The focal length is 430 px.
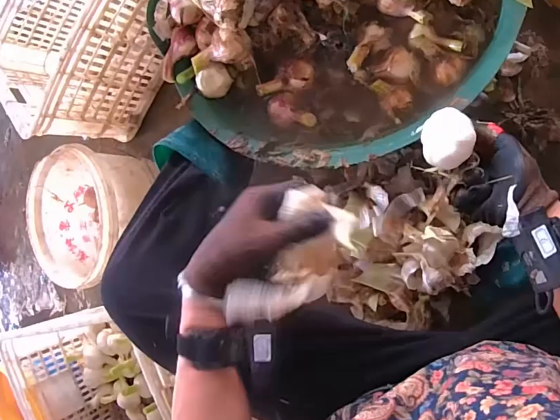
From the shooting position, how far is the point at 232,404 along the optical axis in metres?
0.359

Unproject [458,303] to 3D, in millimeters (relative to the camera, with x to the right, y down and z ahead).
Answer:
(294, 161, 662)

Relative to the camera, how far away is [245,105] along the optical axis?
2.121ft

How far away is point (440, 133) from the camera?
14.79 inches

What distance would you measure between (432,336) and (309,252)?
159 millimetres

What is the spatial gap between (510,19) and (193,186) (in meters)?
0.467

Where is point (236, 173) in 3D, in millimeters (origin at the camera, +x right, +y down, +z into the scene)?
(-64, -51, 618)

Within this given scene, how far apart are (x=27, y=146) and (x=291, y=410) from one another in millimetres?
1302

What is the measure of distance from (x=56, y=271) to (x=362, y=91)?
659 mm

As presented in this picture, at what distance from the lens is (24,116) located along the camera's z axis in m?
0.710

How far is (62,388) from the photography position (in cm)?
93.0

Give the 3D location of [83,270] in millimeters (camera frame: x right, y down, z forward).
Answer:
(-420, 125, 826)

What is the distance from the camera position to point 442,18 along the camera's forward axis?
20.62 inches

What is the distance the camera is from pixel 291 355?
1.237 feet

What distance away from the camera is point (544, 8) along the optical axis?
1.893 ft

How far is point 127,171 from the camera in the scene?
2.508 ft
